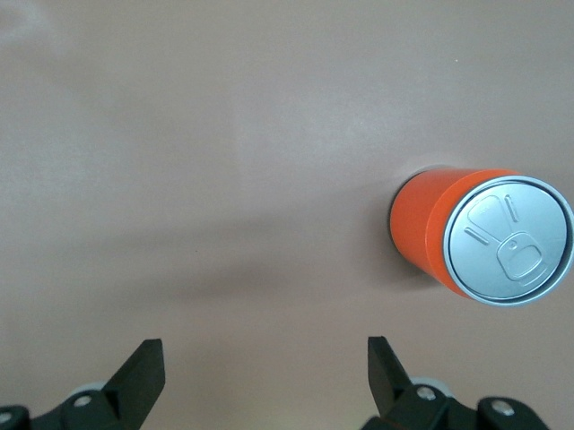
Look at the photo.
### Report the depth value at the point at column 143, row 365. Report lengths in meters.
Roughly 0.131 meters from the viewpoint.

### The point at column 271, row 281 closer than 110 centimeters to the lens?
yes

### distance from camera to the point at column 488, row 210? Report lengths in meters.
0.418 meters or so.

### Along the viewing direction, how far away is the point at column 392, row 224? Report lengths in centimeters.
I'd say 59.2 centimeters.

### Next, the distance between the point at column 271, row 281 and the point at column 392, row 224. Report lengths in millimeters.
It comes to 240 millimeters.

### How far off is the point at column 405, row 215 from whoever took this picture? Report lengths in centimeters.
I'd estimate 53.6 centimeters.

